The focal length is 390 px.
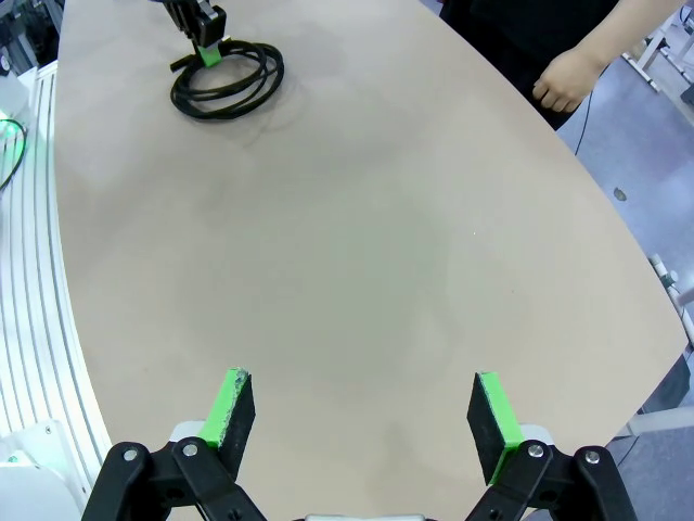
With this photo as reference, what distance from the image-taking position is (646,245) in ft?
4.844

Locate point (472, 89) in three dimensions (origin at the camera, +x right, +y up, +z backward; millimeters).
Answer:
(164, 237, -458)

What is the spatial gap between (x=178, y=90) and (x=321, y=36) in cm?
21.4

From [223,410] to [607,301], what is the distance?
16.06 inches

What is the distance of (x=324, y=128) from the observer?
40.9 cm

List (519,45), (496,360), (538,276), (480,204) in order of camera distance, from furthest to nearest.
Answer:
(519,45), (480,204), (538,276), (496,360)

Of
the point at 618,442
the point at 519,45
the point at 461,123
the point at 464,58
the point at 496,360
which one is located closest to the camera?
the point at 496,360

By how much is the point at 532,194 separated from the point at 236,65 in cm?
39.8

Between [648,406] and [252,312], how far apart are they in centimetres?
102.5

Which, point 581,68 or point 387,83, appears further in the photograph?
point 581,68

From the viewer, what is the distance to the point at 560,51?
55.5cm

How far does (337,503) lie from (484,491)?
0.125 meters

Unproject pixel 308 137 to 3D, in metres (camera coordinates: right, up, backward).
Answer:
(-0.042, 0.142, -0.403)

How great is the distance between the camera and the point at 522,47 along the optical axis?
59.7cm

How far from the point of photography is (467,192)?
392mm

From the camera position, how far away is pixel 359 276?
0.347 m

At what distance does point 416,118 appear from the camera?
1.400ft

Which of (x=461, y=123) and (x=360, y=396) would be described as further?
(x=461, y=123)

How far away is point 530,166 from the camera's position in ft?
1.365

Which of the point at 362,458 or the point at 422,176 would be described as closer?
the point at 362,458

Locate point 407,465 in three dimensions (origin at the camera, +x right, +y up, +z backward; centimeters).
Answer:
(4.9, -16.0, -28.9)

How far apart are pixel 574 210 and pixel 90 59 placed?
71.7cm

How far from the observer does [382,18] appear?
1.666 ft
